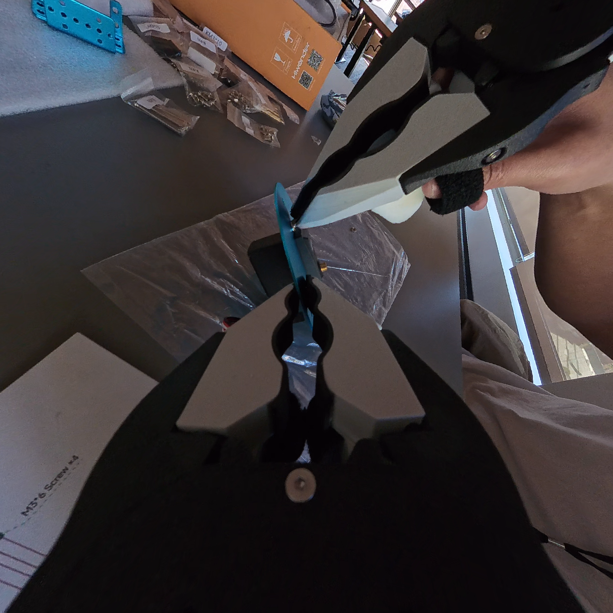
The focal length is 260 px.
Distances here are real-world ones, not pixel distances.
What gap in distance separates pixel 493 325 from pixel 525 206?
292.3cm

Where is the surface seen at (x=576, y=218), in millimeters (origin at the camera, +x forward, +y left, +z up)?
(191, -201, 66)

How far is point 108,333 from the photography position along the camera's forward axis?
139 millimetres

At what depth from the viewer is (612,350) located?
0.870 ft

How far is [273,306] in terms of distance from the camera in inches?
4.29

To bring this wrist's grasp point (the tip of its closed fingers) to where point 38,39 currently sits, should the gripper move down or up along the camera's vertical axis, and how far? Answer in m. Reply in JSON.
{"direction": "up", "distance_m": 0.184}

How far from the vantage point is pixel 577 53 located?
9.1cm

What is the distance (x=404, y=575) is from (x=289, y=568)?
1.8 cm

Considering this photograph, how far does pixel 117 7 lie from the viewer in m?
0.221

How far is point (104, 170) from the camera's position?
0.584ft

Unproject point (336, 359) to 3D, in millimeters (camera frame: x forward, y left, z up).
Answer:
(83, -10, -17)

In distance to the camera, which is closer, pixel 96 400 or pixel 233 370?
pixel 233 370

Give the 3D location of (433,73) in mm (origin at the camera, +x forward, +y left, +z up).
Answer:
(133, -66, 121)

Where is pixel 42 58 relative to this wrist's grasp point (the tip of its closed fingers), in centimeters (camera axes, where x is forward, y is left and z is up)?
(3.3, 19.1, 16.5)

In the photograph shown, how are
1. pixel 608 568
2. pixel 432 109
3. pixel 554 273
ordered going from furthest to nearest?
pixel 608 568, pixel 554 273, pixel 432 109

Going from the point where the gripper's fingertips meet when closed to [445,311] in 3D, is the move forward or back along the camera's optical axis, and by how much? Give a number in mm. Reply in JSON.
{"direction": "forward", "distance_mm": 206}

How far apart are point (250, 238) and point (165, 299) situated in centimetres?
9.1

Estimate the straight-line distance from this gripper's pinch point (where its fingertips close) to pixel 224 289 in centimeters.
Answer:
6.9

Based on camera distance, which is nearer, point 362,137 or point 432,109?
point 432,109

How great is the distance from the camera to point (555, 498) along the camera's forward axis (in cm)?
33.8

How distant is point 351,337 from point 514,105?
11.1 cm

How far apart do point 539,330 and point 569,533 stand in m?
1.924

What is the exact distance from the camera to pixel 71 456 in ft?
0.366

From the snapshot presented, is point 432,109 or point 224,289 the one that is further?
point 224,289

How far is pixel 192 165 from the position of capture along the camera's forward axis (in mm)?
223

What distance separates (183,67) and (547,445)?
65.5cm

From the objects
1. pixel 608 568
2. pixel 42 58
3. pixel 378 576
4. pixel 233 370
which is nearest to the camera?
pixel 378 576
